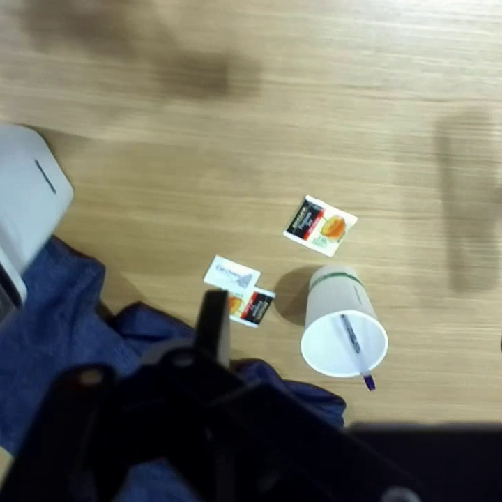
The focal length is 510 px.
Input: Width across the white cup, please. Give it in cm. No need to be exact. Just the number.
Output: 8
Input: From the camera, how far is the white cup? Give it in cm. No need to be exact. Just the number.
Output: 53
